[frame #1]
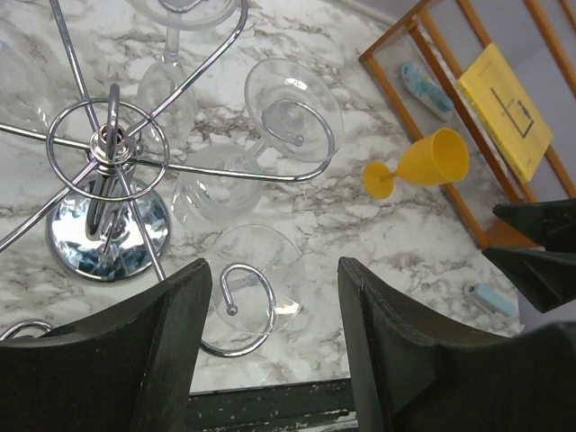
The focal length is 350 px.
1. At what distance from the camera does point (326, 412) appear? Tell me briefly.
The distance between the lens and point (326, 412) is 55.5 centimetres.
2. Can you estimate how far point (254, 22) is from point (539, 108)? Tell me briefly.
As the crow flies, point (539, 108) to point (254, 22) is 73.3 centimetres.
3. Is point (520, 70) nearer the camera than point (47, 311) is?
No.
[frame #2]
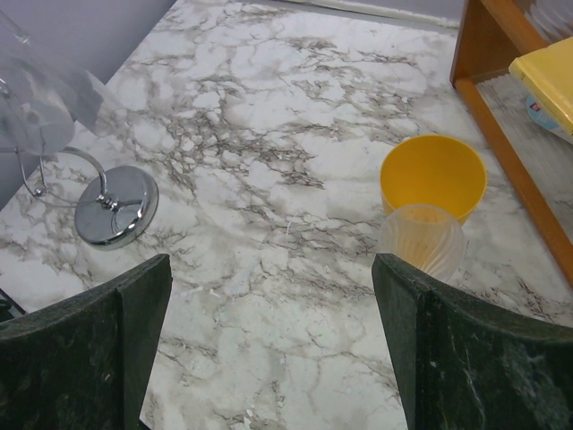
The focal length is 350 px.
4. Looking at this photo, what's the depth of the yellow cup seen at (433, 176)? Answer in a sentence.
The picture puts the yellow cup seen at (433, 176) at a depth of 32.0 centimetres.
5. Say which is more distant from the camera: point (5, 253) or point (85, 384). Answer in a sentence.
Looking at point (5, 253) and point (85, 384), the one further back is point (5, 253).
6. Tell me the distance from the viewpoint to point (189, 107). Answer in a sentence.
From where the picture was taken, point (189, 107) is about 63.4 centimetres away.
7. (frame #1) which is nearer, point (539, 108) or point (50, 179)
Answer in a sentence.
From the camera's viewpoint, the closer of point (539, 108) and point (50, 179) is point (50, 179).
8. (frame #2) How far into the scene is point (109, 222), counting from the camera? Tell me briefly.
The picture puts point (109, 222) at a depth of 55.0 centimetres.
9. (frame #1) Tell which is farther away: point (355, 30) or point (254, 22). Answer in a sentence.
Looking at point (355, 30) and point (254, 22), the one further back is point (355, 30).
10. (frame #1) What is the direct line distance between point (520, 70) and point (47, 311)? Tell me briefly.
Straight-line distance, point (520, 70) to point (47, 311): 114.5 centimetres.
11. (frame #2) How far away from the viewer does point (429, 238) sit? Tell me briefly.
The distance from the camera to point (429, 238) is 23.5 centimetres.
